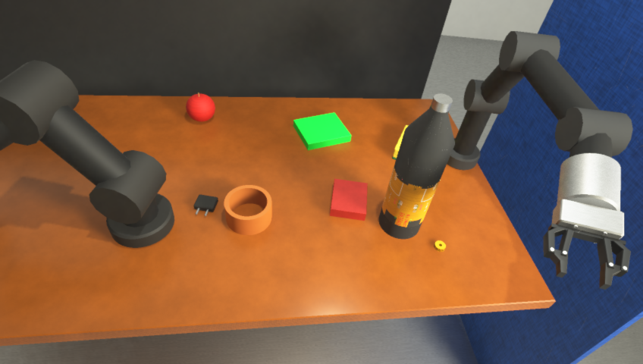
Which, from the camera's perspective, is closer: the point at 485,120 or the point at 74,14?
the point at 485,120

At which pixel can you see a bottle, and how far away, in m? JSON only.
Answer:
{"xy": [418, 170], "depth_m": 0.686}

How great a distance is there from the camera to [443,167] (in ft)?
2.27

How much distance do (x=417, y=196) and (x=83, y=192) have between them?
2.238 ft

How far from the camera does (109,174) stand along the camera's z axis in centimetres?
66.1

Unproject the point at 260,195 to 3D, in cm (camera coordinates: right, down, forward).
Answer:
(-12.6, 2.7, 82.5)

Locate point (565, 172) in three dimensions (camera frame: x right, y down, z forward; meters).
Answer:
(0.352, -0.014, 0.576)

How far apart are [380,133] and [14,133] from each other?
2.556ft

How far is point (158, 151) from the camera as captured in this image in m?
0.94

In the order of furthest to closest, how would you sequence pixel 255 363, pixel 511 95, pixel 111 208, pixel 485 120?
pixel 255 363 → pixel 511 95 → pixel 485 120 → pixel 111 208

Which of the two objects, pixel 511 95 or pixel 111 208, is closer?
pixel 111 208

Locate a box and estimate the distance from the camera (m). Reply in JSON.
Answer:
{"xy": [349, 199], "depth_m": 0.853}

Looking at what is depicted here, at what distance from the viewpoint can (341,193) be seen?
86.4 centimetres

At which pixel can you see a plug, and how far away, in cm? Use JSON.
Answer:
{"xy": [205, 204], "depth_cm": 82.2}

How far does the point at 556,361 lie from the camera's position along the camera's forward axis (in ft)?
3.46

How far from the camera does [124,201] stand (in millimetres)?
664

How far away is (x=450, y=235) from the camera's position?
83.9 cm

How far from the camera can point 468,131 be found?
3.053ft

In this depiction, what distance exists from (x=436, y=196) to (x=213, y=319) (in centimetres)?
54.7

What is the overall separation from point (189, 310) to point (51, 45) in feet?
3.03
